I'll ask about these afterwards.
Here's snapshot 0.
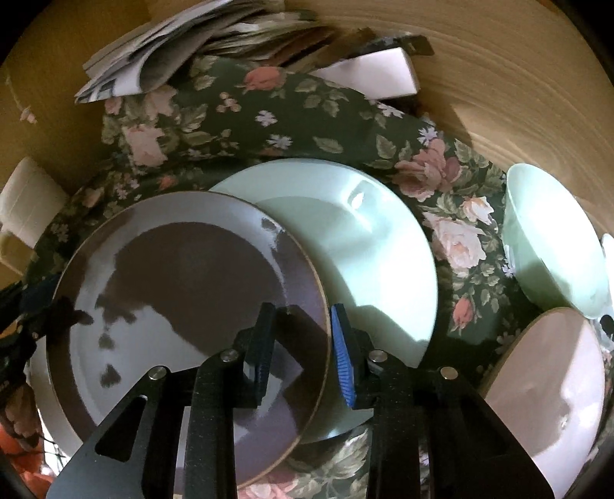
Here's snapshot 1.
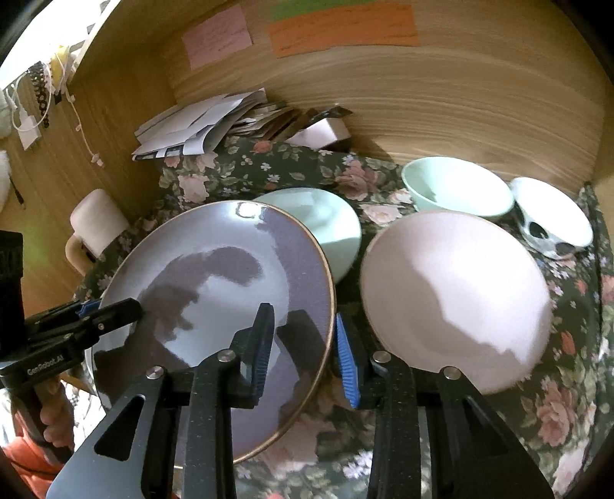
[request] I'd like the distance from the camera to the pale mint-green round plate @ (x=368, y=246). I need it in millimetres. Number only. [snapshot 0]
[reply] 150
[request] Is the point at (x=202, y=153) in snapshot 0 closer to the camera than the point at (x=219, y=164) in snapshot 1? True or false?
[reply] true
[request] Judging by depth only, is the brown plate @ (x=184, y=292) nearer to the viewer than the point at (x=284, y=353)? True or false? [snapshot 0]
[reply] false
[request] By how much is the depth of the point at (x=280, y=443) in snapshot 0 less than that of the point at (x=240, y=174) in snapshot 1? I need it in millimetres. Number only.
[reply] 213
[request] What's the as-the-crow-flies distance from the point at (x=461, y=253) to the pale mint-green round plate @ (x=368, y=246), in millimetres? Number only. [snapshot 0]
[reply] 70
